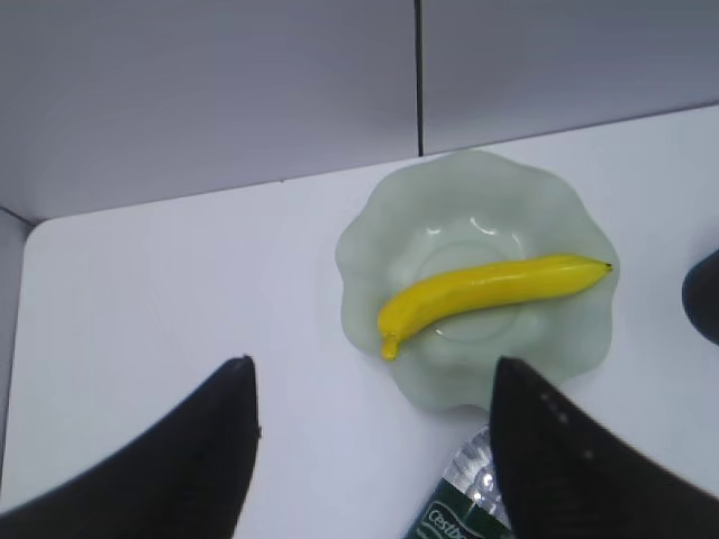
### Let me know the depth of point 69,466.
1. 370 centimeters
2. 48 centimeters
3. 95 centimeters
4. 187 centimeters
2. 48 centimeters

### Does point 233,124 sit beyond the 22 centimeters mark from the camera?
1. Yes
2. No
1. Yes

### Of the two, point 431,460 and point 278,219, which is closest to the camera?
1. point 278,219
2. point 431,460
2. point 431,460

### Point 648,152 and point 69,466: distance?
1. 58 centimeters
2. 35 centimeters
1. 58 centimeters

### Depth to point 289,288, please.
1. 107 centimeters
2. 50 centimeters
2. 50 centimeters

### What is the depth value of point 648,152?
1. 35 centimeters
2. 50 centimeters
2. 50 centimeters

